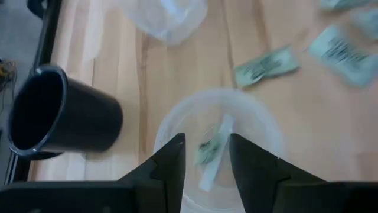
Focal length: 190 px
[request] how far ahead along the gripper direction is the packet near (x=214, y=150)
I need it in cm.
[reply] 7.6 centimetres
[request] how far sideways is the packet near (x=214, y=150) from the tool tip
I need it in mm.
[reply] Right: 14 millimetres
